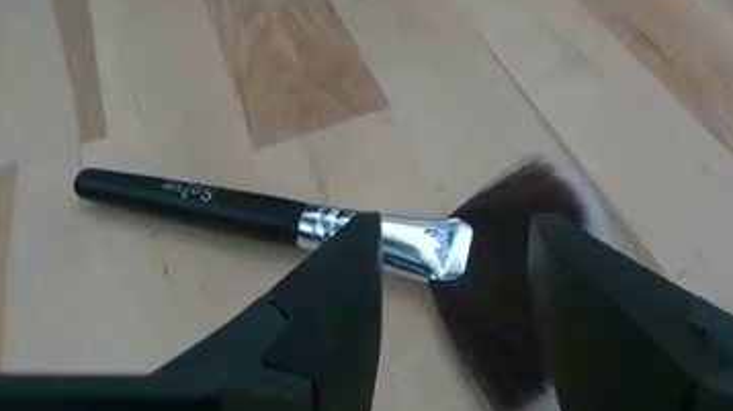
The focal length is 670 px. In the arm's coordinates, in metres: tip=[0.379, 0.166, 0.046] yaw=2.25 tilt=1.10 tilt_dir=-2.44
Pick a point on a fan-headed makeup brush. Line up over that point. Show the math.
Fan-headed makeup brush: pixel (461, 252)
Going straight down, the gripper lands at: (447, 383)
Gap right in the image ~ 0.005 m
Gap up in the image ~ 0.030 m
Image right, in the arm's axes = (cos(yaw), sin(yaw)) = (cos(2.25), sin(2.25)) = (-0.628, 0.778)
Image up, in the arm's axes = (-sin(yaw), cos(yaw)) = (-0.778, -0.628)
Move = gap right * image right + gap up * image up = 0.005 * (-0.628, 0.778) + 0.030 * (-0.778, -0.628) = (-0.026, -0.015) m
Goal = tip + move = (0.379, 0.166) + (-0.026, -0.015) = (0.353, 0.151) m
Length of the move = sqrt((-0.026)**2 + (-0.015)**2) = 0.030 m
Lined up to begin with (within 0.02 m)? 0.030 >= 0.02, so no
